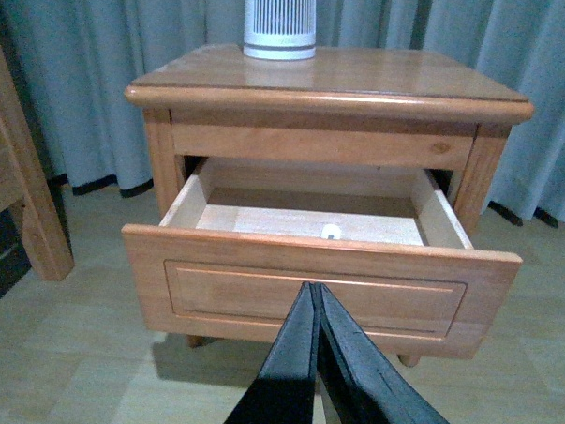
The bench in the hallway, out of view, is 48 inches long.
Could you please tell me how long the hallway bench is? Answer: The hallway bench is 48 inches long.
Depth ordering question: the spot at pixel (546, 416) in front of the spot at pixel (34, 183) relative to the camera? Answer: Yes.
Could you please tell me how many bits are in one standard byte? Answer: Eight bits
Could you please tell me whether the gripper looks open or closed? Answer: The gripper looks closed, with its dark parts meeting at a point.
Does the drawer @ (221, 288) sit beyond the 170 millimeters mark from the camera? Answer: Yes.
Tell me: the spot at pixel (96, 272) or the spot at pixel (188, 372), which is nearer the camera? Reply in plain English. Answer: The spot at pixel (188, 372) is closer.
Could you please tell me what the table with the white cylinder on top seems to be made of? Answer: Brown wood
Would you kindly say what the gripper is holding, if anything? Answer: Nothing
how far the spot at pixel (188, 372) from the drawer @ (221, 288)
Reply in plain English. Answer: Roughly 364 millimeters.
